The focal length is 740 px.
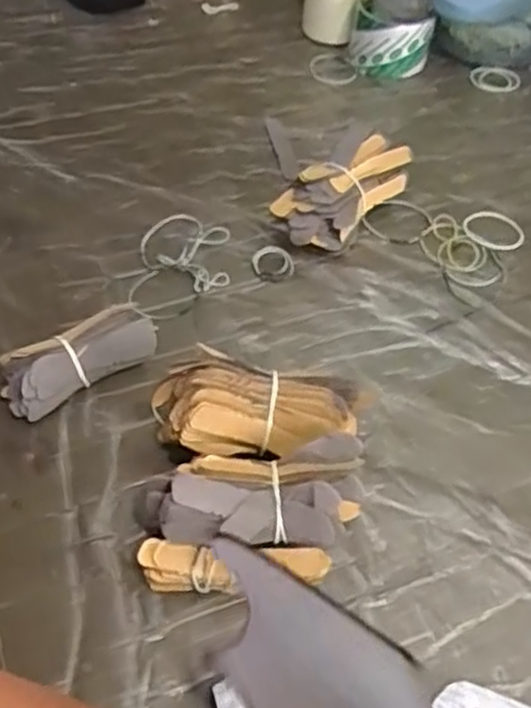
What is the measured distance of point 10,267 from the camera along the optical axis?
547mm

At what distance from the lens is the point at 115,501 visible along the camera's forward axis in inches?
17.30

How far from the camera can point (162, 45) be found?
762 millimetres

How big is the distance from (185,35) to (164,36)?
0.023m

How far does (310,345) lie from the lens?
20.68 inches

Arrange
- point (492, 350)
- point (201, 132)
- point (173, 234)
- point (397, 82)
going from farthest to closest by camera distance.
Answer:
point (397, 82) > point (201, 132) > point (173, 234) > point (492, 350)

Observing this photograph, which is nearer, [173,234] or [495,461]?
[495,461]

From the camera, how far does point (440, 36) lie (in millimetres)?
766

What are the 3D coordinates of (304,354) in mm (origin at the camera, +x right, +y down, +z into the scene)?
(27, 0, 520)

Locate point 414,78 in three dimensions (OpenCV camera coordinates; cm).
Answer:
(15.4, -28.5, 74.6)

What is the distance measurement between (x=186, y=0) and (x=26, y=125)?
0.945 feet

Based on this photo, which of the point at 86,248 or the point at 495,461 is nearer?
the point at 495,461

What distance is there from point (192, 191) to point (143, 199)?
0.140ft

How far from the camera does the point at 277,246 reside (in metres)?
0.578

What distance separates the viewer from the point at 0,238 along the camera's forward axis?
56.6 centimetres

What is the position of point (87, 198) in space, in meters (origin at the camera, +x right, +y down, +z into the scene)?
(-0.148, -0.129, 0.600)

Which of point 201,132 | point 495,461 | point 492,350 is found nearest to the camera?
point 495,461

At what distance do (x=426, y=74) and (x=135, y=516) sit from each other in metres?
0.553

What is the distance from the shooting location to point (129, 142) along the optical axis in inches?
25.54

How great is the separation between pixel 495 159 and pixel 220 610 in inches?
18.63

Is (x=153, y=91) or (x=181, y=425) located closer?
(x=181, y=425)

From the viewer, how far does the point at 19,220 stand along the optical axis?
0.578 metres

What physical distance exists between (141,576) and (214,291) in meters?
0.217
